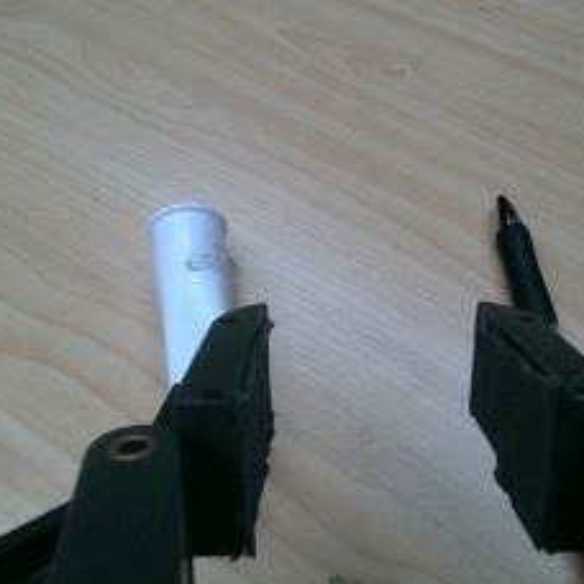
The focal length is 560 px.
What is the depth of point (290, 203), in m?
0.211
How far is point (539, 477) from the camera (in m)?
0.075
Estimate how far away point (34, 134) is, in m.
0.232
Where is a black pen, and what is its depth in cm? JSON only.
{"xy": [523, 265], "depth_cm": 18.4}
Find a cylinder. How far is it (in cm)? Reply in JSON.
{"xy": [195, 288], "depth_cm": 16.5}
